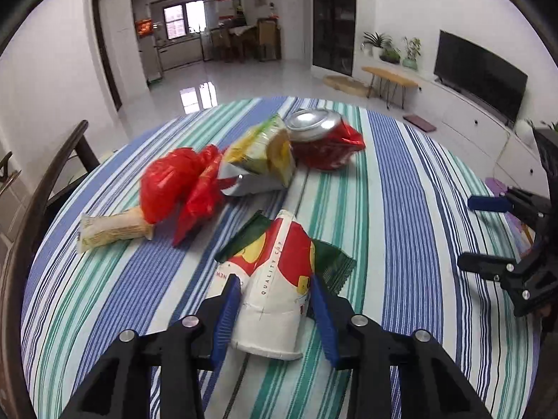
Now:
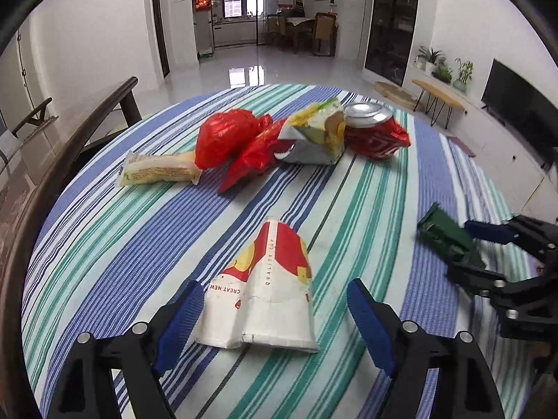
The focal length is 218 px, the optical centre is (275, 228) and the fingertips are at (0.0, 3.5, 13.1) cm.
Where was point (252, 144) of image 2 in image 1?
[196, 187]
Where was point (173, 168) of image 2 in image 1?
[125, 227]
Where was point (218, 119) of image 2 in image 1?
[156, 168]
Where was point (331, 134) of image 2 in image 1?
[275, 159]
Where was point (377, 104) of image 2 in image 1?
[324, 109]
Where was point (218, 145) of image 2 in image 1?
[162, 197]
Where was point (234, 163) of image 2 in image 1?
[183, 211]
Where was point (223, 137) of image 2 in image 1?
[164, 188]
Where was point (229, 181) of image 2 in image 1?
[181, 232]
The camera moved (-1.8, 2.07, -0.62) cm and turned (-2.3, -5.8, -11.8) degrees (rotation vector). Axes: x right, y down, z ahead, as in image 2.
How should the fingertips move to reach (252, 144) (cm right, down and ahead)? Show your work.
Match in image 1: (196, 187)
Lens distortion: too large to triangulate
Depth by eye ≈ 17.0 cm
Right of the camera ≈ -1.9 cm
Down from the camera ≈ -6.9 cm
Offset = (right, down, depth) − fingertips = (-1.9, -6.9, 17.0) − (0.0, 3.5, 13.1) = (-1.9, -10.4, 3.9) cm
Is that point where the fingertips would close? no
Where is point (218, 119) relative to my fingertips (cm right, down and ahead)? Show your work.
Match in image 1: (156, 168)
Lens distortion: too large to triangulate
Depth by eye ≈ 16.4 cm
Right of the camera ≈ -4.8 cm
Down from the camera ≈ -9.3 cm
Offset = (right, down, depth) − fingertips = (-4.8, -9.3, 16.4) − (0.0, 3.5, 13.1) = (-4.8, -12.8, 3.3) cm
Is that point where the fingertips would close? no
